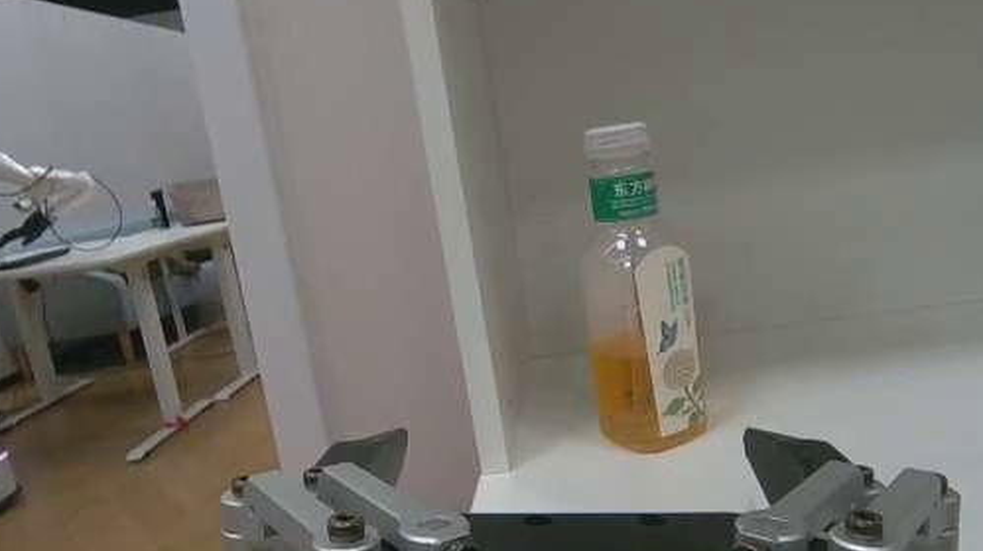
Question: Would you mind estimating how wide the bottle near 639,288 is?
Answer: 2.5 in

